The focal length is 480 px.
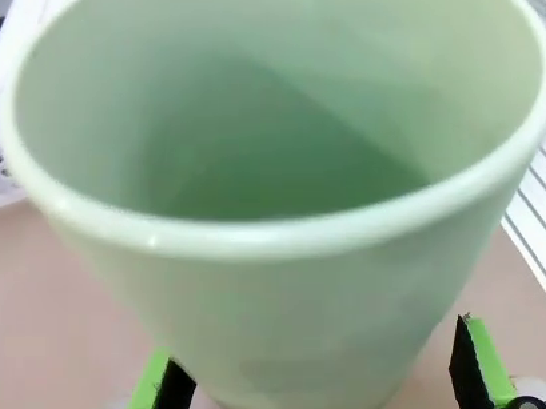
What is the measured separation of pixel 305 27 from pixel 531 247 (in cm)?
36.4

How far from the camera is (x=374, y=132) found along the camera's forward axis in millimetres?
122

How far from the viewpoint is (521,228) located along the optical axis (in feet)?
1.31

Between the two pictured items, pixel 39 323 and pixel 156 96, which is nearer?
pixel 156 96

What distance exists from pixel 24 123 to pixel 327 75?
0.244 feet

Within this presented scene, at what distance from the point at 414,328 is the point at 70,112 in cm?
7.2

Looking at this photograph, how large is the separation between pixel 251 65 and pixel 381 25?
3.3 cm

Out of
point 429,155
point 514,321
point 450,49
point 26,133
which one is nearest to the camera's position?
point 26,133

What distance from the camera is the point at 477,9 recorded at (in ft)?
0.26

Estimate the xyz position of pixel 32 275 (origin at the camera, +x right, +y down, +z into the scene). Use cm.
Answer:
(-12.9, 3.8, 23.6)

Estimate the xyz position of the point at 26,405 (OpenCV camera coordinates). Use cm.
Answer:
(-11.4, 9.2, 18.9)

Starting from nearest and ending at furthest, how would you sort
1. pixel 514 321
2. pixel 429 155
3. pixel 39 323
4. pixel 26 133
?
pixel 26 133 → pixel 429 155 → pixel 514 321 → pixel 39 323

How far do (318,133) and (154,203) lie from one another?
0.05m

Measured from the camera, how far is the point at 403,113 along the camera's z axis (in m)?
0.11

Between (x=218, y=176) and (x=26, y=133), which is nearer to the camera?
(x=26, y=133)

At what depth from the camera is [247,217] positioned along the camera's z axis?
0.472 feet

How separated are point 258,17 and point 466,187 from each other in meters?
0.07

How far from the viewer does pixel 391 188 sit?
0.13 meters

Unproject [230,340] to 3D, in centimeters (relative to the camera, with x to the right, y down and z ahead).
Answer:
(-0.6, 1.9, 6.6)

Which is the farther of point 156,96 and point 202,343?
point 156,96

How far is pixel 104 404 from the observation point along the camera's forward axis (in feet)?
0.62

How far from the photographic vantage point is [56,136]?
77mm

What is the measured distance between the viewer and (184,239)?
0.05 metres
